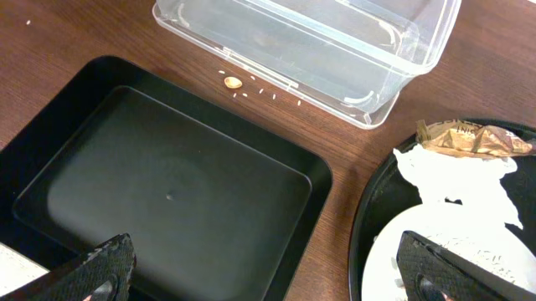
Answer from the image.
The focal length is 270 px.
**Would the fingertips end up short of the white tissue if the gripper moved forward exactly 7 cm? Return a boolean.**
True

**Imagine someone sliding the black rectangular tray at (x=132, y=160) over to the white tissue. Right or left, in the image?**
Right

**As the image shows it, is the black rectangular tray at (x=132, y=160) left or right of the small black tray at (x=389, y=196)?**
Left

